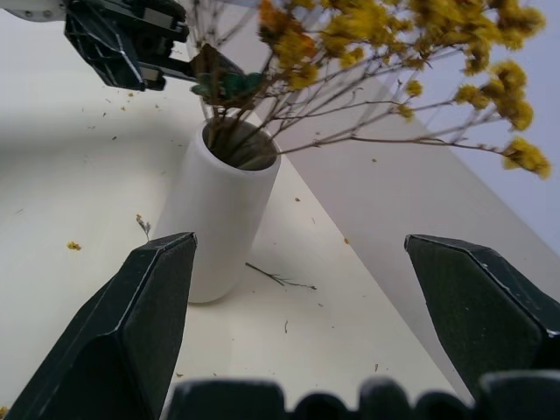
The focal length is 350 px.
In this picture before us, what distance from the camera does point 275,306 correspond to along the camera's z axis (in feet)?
1.065

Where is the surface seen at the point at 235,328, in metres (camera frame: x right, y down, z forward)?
(-0.035, 0.102, 0.294)

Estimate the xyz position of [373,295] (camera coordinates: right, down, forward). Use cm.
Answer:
(10.9, 9.8, 39.0)

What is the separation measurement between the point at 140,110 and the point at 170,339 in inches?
15.57

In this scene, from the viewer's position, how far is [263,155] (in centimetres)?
24.0

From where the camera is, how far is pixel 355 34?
0.159 m

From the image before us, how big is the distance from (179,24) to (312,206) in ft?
0.867

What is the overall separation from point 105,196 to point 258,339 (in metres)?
0.193

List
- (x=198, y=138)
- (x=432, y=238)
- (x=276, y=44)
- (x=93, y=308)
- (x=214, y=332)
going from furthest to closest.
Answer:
(x=214, y=332), (x=198, y=138), (x=276, y=44), (x=432, y=238), (x=93, y=308)

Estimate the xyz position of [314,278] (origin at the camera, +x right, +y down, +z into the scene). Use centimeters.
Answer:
(4.1, 7.5, 37.0)

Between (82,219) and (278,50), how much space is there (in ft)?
0.763

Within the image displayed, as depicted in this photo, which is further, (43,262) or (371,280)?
(371,280)

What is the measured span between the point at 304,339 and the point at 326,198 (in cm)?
20.4

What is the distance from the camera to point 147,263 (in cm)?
7.2

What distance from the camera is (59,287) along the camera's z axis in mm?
256

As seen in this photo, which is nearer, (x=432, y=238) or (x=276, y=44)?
(x=432, y=238)

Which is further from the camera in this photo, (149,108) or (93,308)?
(149,108)

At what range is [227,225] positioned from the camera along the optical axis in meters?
0.235

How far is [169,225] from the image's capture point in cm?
25.0

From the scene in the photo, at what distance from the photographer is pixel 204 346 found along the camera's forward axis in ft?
0.898

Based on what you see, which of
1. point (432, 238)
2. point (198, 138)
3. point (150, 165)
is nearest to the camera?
point (432, 238)

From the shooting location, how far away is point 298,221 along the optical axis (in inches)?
16.43
